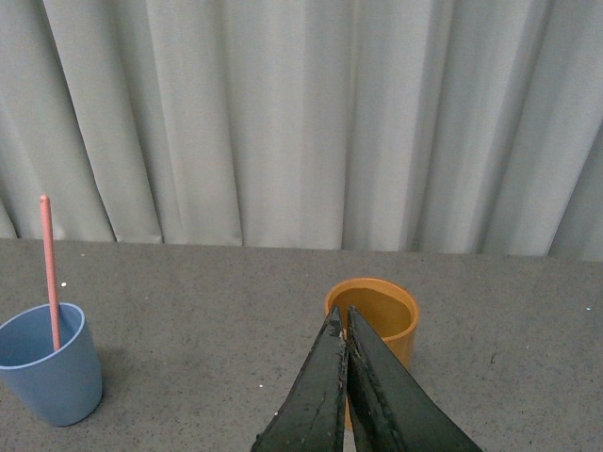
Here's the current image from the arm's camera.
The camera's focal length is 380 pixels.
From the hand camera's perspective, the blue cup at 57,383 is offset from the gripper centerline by 0.218 m down.
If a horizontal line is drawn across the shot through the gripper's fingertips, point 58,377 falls below it.
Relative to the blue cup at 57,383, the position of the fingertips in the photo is higher.
